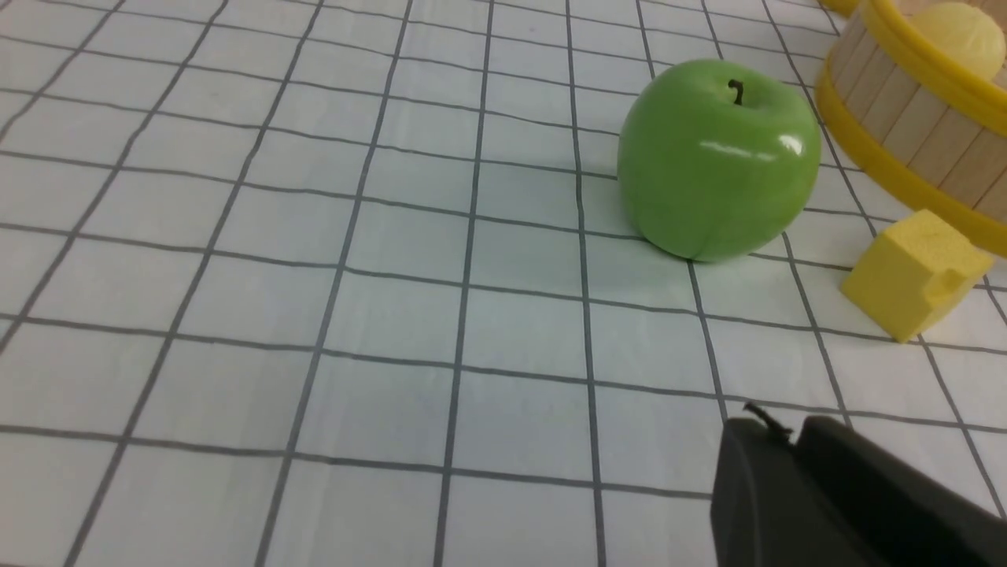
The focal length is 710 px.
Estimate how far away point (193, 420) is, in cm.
22.3
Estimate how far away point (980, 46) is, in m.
0.373
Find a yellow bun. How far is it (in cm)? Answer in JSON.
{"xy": [956, 24], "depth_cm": 38.1}
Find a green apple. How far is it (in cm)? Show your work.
Position in the image: (718, 140)
Edges: (622, 128), (808, 198)
Size in pixels = √((808 − 622)² + (198 − 128)²) = 199 px
Actual size ≈ 7.7 cm
Distance = focal length × actual size / size in pixels = 710 × 7.7 / 199 = 27.5 cm
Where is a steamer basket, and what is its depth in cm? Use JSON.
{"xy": [914, 115], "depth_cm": 35.1}
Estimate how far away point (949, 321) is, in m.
0.314
